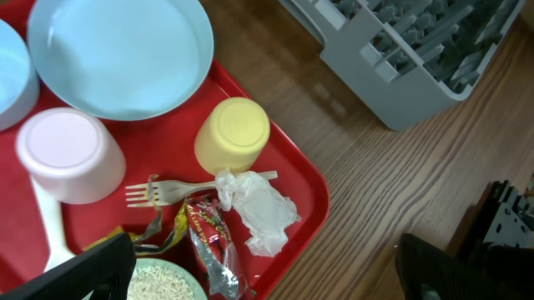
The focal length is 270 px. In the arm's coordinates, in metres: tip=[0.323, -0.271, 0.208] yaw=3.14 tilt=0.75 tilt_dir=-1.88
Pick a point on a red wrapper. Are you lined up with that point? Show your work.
Red wrapper: at (215, 252)
Where the gripper would land if lowered vertically: (215, 230)
Offset right in the image ≈ 0.001 m
Offset up in the image ≈ -0.020 m
Image right, in the arm's axes = (cos(yaw), sin(yaw)) = (cos(3.14), sin(3.14)) = (-1.000, 0.002)
Image up, in the arm's axes = (-sin(yaw), cos(yaw)) = (-0.002, -1.000)
Move = offset right · image right + offset up · image up = 0.001 · (-1.000, 0.002) + (-0.020) · (-0.002, -1.000) = (-0.001, 0.020) m
Target = tip + move = (0.323, -0.271) + (-0.001, 0.020) = (0.322, -0.251) m
Distance to move = √((-0.001)² + 0.020²) = 0.02002 m
Lined up (within 0.02 m)? 0.02002 ≥ 0.02, so no
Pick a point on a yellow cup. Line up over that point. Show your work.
Yellow cup: at (232, 137)
Where the gripper would land if lowered vertically: (215, 230)
Offset right in the image ≈ 0.006 m
Offset up in the image ≈ 0.082 m
Image right, in the arm's axes = (cos(yaw), sin(yaw)) = (cos(3.14), sin(3.14)) = (-1.000, 0.002)
Image up, in the arm's axes = (-sin(yaw), cos(yaw)) = (-0.002, -1.000)
Move = offset right · image right + offset up · image up = 0.006 · (-1.000, 0.002) + 0.082 · (-0.002, -1.000) = (-0.006, -0.082) m
Target = tip + move = (0.323, -0.271) + (-0.006, -0.082) = (0.317, -0.353) m
Distance to move = √((-0.006)² + (-0.082)²) = 0.082 m
Lined up before moving (within 0.02 m)? 0.082 ≥ 0.02, so no
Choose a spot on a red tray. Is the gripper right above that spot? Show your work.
Red tray: at (154, 140)
Where the gripper would land if lowered vertically: (215, 230)
Offset right in the image ≈ -0.069 m
Offset up in the image ≈ 0.096 m
Image right, in the arm's axes = (cos(yaw), sin(yaw)) = (cos(3.14), sin(3.14)) = (-1.000, 0.002)
Image up, in the arm's axes = (-sin(yaw), cos(yaw)) = (-0.002, -1.000)
Move = offset right · image right + offset up · image up = -0.069 · (-1.000, 0.002) + 0.096 · (-0.002, -1.000) = (0.069, -0.096) m
Target = tip + move = (0.323, -0.271) + (0.069, -0.096) = (0.392, -0.367) m
Distance to move = √(0.069² + (-0.096)²) = 0.118 m
Lined up (within 0.02 m)? 0.118 ≥ 0.02, so no
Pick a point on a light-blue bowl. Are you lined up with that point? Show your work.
Light-blue bowl: at (121, 51)
Where the gripper would land if lowered vertically: (215, 230)
Offset right in the image ≈ -0.115 m
Offset up in the image ≈ 0.196 m
Image right, in the arm's axes = (cos(yaw), sin(yaw)) = (cos(3.14), sin(3.14)) = (-1.000, 0.002)
Image up, in the arm's axes = (-sin(yaw), cos(yaw)) = (-0.002, -1.000)
Move = offset right · image right + offset up · image up = -0.115 · (-1.000, 0.002) + 0.196 · (-0.002, -1.000) = (0.115, -0.196) m
Target = tip + move = (0.323, -0.271) + (0.115, -0.196) = (0.438, -0.467) m
Distance to move = √(0.115² + (-0.196)²) = 0.227 m
Lined up (within 0.02 m)? 0.227 ≥ 0.02, so no
